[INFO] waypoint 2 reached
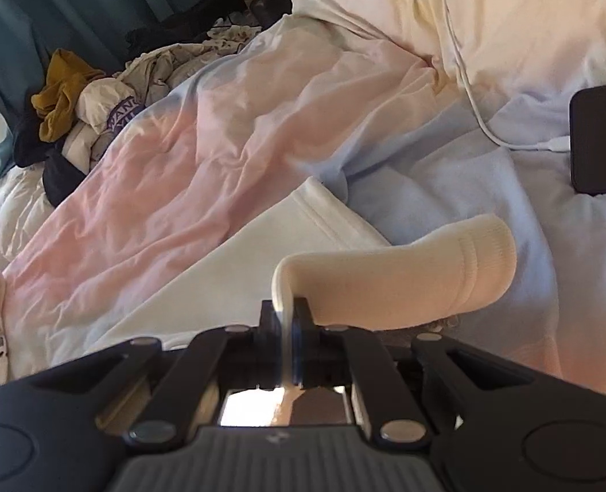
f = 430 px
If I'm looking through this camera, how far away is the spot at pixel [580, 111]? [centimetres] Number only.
23.2
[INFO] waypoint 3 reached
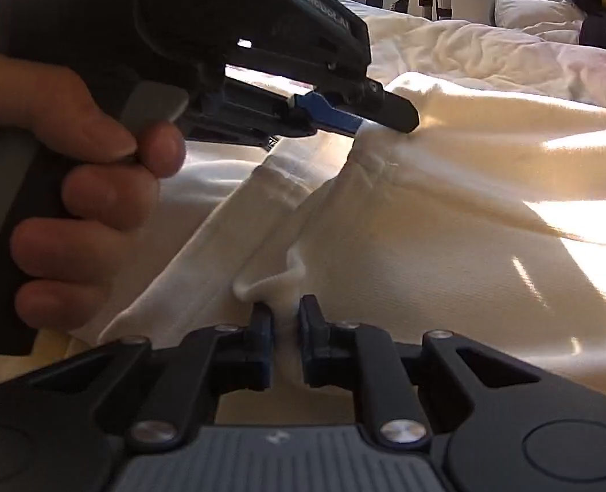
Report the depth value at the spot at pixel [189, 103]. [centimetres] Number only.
13.8
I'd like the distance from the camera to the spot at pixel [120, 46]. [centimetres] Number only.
11.5
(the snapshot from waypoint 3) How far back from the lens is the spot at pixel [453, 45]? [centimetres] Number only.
48.5
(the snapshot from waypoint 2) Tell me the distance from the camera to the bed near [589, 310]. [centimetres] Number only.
17.8
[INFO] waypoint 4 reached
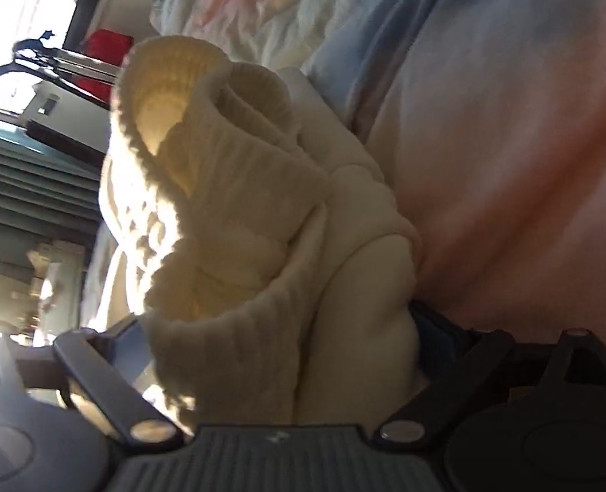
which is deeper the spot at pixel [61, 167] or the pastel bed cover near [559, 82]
spot at pixel [61, 167]
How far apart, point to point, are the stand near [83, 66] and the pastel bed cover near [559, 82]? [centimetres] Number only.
141.4
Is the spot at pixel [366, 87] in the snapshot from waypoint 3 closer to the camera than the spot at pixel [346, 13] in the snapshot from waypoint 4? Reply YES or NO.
YES
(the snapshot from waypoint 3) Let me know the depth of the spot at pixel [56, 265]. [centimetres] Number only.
10.7
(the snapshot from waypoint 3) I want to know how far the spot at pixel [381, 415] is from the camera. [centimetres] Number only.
6.4
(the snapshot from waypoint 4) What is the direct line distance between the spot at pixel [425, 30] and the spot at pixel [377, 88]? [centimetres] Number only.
4.0
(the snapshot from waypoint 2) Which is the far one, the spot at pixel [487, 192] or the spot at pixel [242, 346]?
spot at pixel [487, 192]
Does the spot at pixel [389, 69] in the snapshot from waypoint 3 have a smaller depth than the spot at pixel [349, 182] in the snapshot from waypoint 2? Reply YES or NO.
NO
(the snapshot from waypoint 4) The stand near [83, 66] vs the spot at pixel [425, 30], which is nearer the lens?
spot at pixel [425, 30]
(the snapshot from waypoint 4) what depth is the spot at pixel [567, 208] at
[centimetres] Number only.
11.4
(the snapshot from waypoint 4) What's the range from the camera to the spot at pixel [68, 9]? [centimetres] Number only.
137.0
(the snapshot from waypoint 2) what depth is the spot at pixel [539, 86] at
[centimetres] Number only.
26.9
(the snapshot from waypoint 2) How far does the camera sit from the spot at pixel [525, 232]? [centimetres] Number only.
22.5
